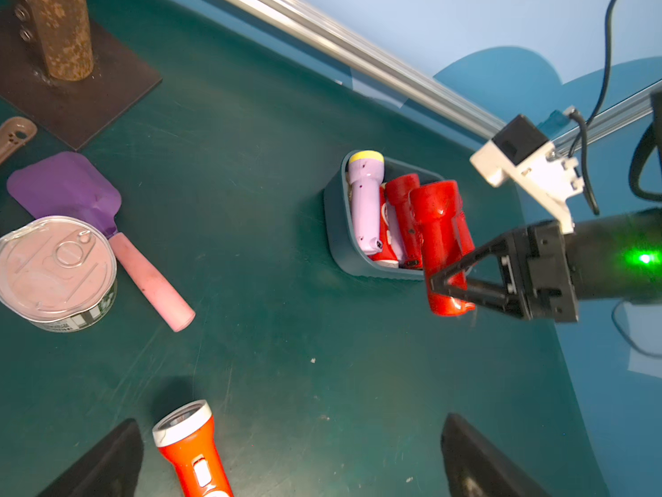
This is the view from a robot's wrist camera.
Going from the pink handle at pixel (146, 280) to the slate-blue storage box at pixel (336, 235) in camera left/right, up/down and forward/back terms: 19.0 cm to the right, 4.2 cm up and 10.0 cm forward.
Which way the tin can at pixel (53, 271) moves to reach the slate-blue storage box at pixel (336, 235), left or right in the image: right.
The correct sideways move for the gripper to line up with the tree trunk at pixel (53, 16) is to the left.
